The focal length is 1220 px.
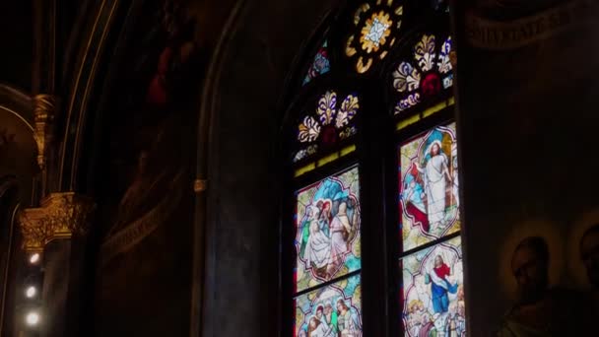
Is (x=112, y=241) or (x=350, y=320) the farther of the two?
(x=112, y=241)

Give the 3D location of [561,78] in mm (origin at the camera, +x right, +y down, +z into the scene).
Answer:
(1661, -573, 7738)

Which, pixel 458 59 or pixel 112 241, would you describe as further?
pixel 112 241

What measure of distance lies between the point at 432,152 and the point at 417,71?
86 centimetres

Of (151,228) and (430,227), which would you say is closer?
(430,227)

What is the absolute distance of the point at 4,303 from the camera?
13.5m

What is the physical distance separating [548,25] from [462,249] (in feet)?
5.18

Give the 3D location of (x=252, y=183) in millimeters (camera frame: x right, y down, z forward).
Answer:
(-435, 142, 11320)

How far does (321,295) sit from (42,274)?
394 centimetres

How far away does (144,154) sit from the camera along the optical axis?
12047 mm

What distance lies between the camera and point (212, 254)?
10789mm

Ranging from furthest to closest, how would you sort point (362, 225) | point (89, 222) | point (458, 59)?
1. point (89, 222)
2. point (362, 225)
3. point (458, 59)

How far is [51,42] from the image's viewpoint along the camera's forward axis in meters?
12.7

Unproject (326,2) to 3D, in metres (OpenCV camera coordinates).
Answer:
(0.26, -1.57, 11.52)

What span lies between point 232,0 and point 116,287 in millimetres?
2949

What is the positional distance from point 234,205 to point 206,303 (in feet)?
3.35

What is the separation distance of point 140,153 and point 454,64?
4.41 meters

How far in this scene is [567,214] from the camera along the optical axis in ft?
24.3

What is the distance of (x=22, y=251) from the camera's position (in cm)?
1373

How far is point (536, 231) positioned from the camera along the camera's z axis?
759 cm

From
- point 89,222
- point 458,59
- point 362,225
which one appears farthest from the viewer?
point 89,222

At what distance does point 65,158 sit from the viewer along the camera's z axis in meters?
12.2

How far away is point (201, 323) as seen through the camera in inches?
413
